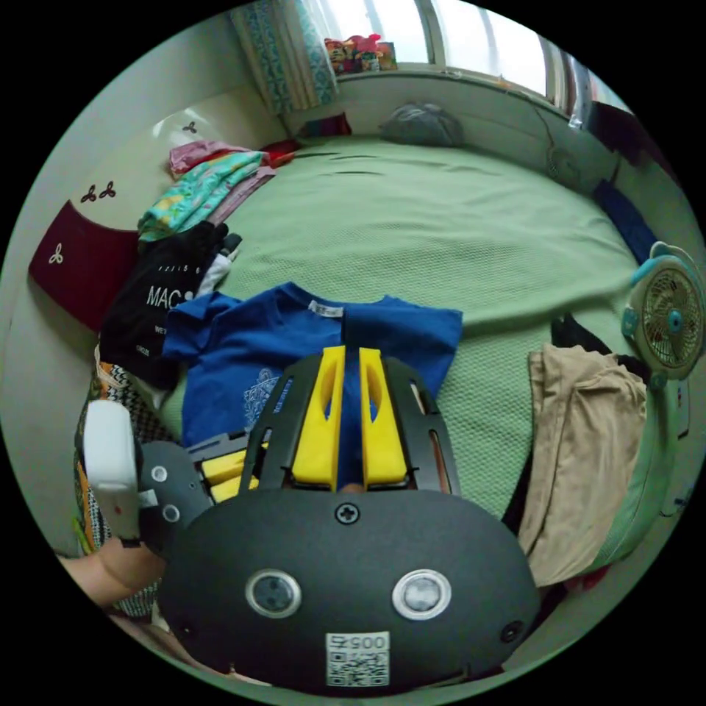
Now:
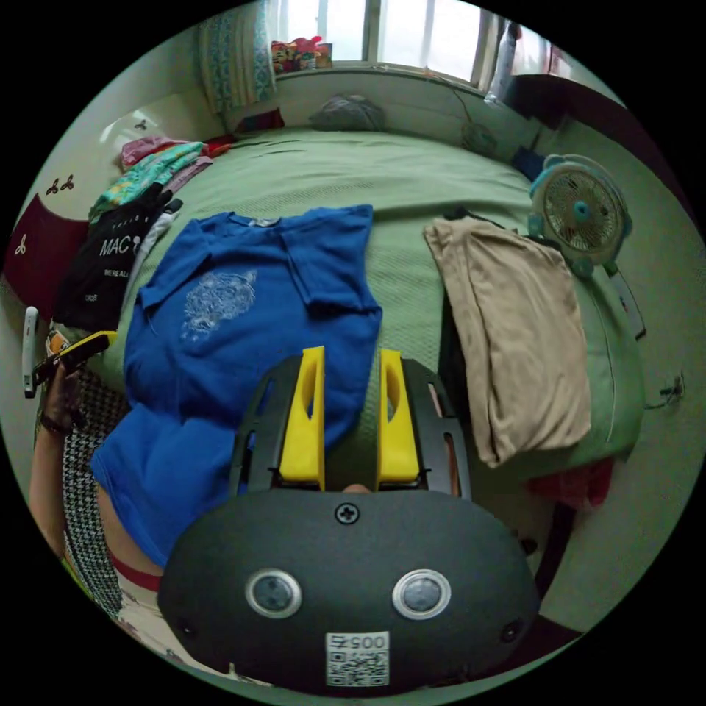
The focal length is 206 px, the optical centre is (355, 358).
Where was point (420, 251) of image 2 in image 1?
[520, 391]
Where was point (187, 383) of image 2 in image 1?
hidden
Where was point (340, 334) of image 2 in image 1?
hidden
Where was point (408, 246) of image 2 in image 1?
[510, 383]
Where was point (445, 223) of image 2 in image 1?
[554, 357]
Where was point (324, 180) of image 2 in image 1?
[413, 238]
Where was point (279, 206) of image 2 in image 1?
[358, 277]
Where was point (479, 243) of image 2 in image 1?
[582, 400]
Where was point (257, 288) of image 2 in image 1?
hidden
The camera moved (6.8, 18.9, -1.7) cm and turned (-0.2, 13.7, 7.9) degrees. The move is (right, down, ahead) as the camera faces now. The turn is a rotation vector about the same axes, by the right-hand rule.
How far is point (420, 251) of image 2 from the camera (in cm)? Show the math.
Same point in image 1: (520, 391)
Lens distortion: too large to triangulate
Estimated depth ≈ 29.5 cm
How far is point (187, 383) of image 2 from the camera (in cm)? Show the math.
Same point in image 1: hidden, so can't triangulate
Estimated depth ≈ 22.3 cm
